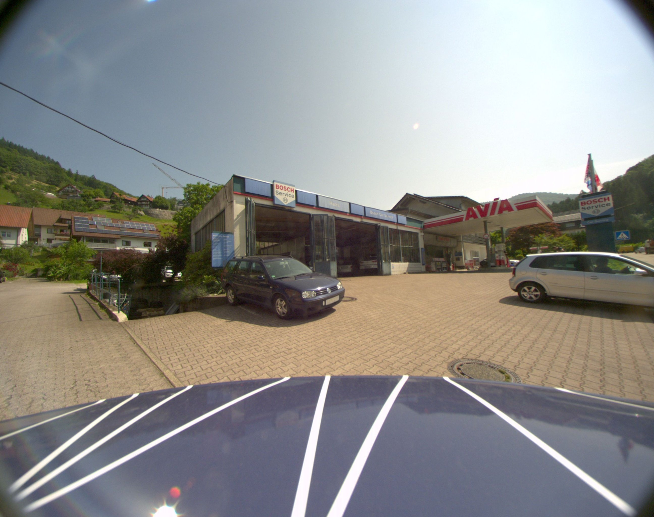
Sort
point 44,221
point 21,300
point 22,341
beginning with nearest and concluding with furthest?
1. point 22,341
2. point 21,300
3. point 44,221

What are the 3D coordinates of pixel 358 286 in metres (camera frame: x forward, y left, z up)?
(11.07, -1.48, -1.23)

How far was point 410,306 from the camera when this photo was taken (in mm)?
6935

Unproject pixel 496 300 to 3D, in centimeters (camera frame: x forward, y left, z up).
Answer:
(775, -569, -133)

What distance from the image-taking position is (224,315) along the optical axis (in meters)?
6.62

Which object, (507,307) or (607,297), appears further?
(507,307)

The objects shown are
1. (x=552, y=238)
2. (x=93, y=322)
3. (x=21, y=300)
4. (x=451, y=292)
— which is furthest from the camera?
(x=552, y=238)

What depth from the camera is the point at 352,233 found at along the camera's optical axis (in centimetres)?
2216

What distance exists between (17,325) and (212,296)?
192 inches

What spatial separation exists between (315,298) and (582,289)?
671cm

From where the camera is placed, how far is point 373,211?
16.4 metres

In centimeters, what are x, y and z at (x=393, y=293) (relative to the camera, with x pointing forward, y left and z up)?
(913, -262, -128)

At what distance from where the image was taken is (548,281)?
20.6ft

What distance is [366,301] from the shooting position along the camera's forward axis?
7.65 meters

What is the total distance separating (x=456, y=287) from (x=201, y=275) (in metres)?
11.2

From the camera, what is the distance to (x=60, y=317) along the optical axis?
7.18 metres

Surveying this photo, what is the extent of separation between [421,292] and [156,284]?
17373 millimetres

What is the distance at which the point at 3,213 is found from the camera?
4510 centimetres

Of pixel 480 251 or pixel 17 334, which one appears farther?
pixel 480 251

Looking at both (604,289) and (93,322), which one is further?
(93,322)

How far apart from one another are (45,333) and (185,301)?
346 centimetres

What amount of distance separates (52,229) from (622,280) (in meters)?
106

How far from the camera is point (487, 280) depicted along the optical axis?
40.0 feet
